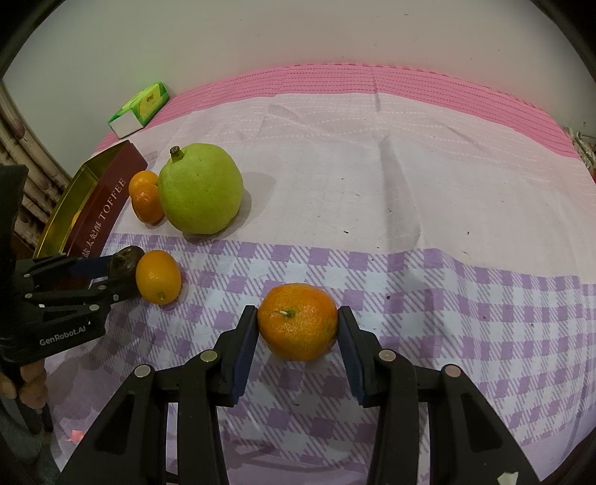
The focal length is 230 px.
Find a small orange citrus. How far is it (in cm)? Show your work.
Location: (297, 315)
Endpoints: (257, 321), (337, 321)
Span in the image = 337 - 257 = 80 px
True span: about 3.8 cm
Depth = focal length * true span / span in the image = 230 * 3.8 / 80 = 10.9 cm
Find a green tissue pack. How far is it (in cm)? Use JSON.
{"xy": [141, 108], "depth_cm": 32.5}
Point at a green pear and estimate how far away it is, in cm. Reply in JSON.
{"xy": [201, 185], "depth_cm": 13.2}
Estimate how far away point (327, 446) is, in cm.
9.2
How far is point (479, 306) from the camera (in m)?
0.109
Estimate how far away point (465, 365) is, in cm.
9.0
